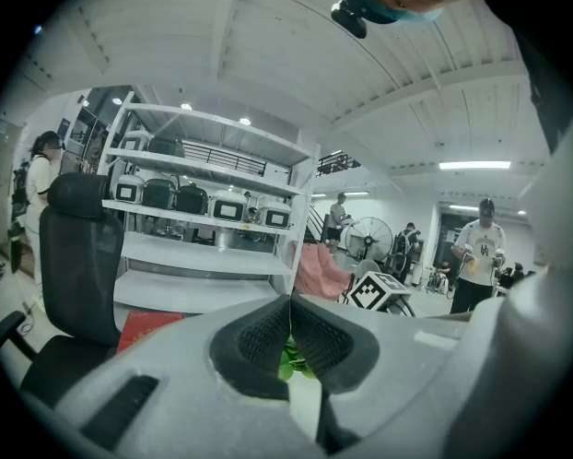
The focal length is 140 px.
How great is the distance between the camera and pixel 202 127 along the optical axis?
1.02m

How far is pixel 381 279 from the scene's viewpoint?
200 mm

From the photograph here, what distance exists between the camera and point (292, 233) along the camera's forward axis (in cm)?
137.9

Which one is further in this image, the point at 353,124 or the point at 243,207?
the point at 353,124

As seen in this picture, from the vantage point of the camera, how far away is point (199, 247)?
143.7cm

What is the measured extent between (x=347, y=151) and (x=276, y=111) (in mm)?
1473

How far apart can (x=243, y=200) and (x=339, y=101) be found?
77.22 inches

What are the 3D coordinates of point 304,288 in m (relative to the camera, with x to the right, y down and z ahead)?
(0.215, 0.720, 1.595)

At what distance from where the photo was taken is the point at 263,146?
1320 millimetres

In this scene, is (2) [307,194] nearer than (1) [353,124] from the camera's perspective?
Yes

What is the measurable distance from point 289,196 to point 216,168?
97.6cm

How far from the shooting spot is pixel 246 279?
1878 mm

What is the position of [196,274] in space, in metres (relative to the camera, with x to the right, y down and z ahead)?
(-1.166, 0.584, 1.585)

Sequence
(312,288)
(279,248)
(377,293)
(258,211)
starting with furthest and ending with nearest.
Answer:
(279,248) → (312,288) → (258,211) → (377,293)

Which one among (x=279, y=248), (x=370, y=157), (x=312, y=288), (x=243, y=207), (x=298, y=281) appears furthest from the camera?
(x=370, y=157)

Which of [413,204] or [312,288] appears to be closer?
[312,288]

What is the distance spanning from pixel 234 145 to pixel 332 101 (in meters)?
1.53

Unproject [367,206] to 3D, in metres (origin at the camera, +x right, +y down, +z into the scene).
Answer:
(2.998, -0.836, 4.686)

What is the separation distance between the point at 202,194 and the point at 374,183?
5.05 metres

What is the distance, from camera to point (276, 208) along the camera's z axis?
4.285 ft

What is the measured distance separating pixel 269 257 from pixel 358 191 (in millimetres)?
4651

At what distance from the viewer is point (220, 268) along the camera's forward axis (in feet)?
3.74

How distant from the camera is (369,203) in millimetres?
4585
